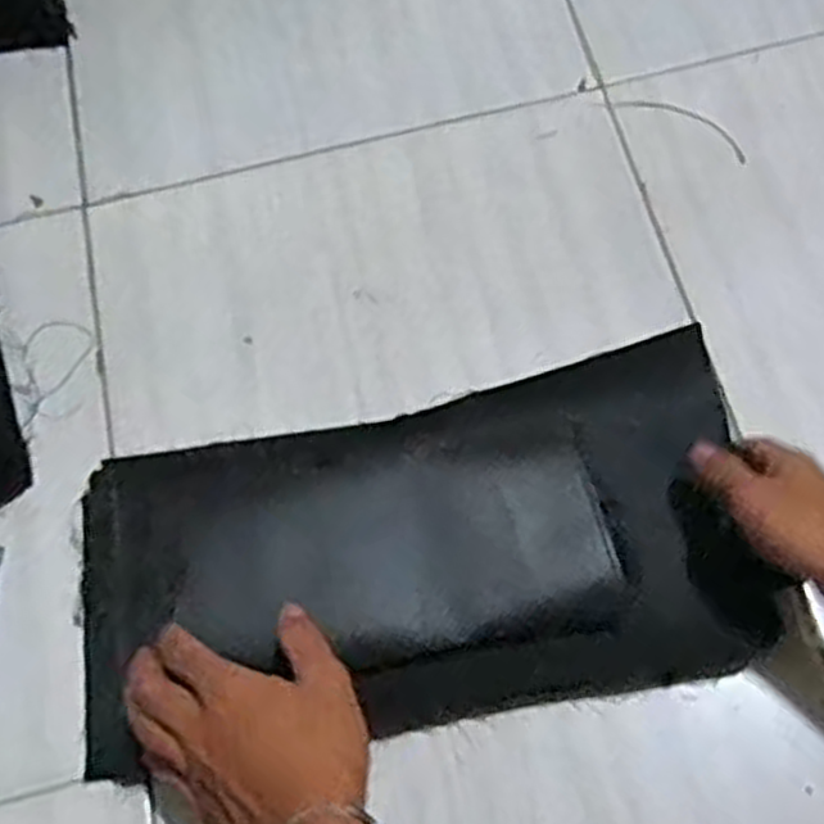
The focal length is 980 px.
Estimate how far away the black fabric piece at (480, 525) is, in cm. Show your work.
Edges: (84, 745), (791, 582)
Physical size ≈ 43.5 cm
Size in pixels = √((791 - 84)² + (745 - 582)²) = 726 px
Depth = focal length · physical size / size in pixels = 980 · 43.5 / 726 = 58.7 cm
